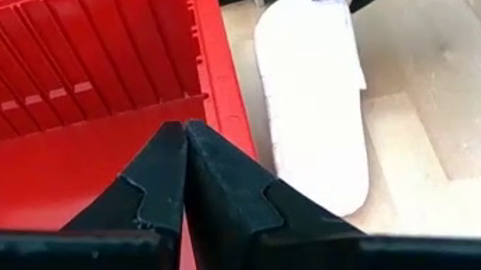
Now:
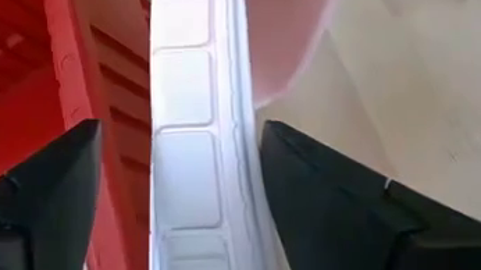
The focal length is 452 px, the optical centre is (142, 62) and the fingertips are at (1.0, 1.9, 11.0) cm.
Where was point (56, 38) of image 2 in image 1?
[220, 99]
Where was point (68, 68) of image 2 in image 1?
[234, 126]
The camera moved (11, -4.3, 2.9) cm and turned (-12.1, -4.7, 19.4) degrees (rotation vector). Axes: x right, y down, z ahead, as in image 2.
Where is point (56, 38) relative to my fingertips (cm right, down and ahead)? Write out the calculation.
In image 1: (220, 99)
Lens distortion: small
Without the rotation = (220, 99) rotated by (12.1, 4.7, -19.4) degrees = (251, -31)
Parallax in x = 251 − 56 = 195 px
Pixels from centre = 251 − 142 = 109 px
Depth = (focal length × move right − pixels from centre × move ahead) ÷ parallax = (452 × 11 − 109 × 2.9) ÷ 195 = (4972 − 316.1) ÷ 195 = 4655.9 ÷ 195 = 23.9 cm
Right of the camera = (x − centre x) × depth ÷ focal length = (56 − 142) × 23.9 ÷ 452 = -4.5 cm
Down from the camera = (y − centre y) × depth ÷ focal length = (38 − 62) × 23.9 ÷ 452 = -1.3 cm
Offset = (right, down, depth) − fingertips = (-4.5, -1.3, 23.9) − (1.0, 1.9, 11.0) = (-5.5, -3.2, 12.9) cm
Is that point where the fingertips would close? no
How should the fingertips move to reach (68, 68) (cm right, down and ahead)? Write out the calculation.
In image 1: (234, 126)
Lens distortion: small
Without the rotation = (234, 126) rotated by (12.1, 4.7, -19.4) degrees = (273, -9)
Parallax in x = 273 − 68 = 205 px
Pixels from centre = 273 − 142 = 131 px
Depth = (focal length × move right − pixels from centre × move ahead) ÷ parallax = (452 × 11 − 131 × 2.9) ÷ 205 = (4972 − 379.9) ÷ 205 = 4592.1 ÷ 205 = 22.4 cm
Right of the camera = (x − centre x) × depth ÷ focal length = (68 − 142) × 22.4 ÷ 452 = -3.7 cm
Down from the camera = (y − centre y) × depth ÷ focal length = (68 − 62) × 22.4 ÷ 452 = 0.3 cm
Offset = (right, down, depth) − fingertips = (-3.7, 0.3, 22.4) − (1.0, 1.9, 11.0) = (-4.7, -1.6, 11.4) cm
Is that point where the fingertips would close? no
